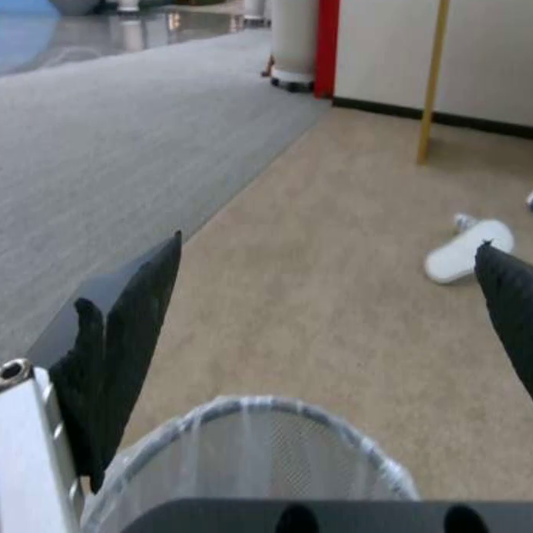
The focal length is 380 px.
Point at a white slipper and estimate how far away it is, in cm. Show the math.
Pixel: (451, 261)
Endpoints: (427, 274), (508, 229)
Size in the image = √((508 - 427)² + (274 - 229)²) = 93 px
True size ≈ 24.0 cm
Depth = focal length · true size / size in the image = 380 · 24.0 / 93 = 98.1 cm
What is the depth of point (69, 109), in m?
1.96
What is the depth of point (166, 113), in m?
1.96
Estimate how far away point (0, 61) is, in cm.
280.6
